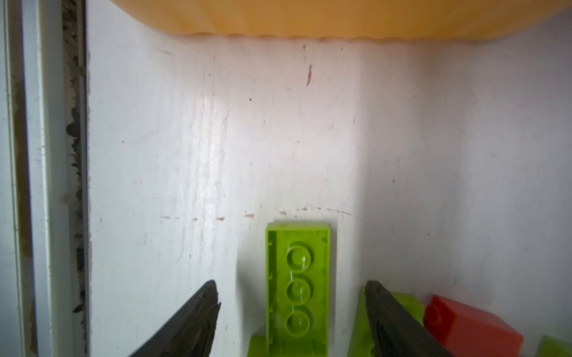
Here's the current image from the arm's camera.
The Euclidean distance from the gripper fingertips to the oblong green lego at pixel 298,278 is 1.0 cm.
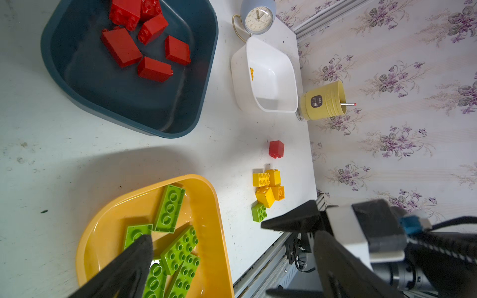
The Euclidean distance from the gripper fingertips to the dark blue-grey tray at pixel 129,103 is 23.9 cm.
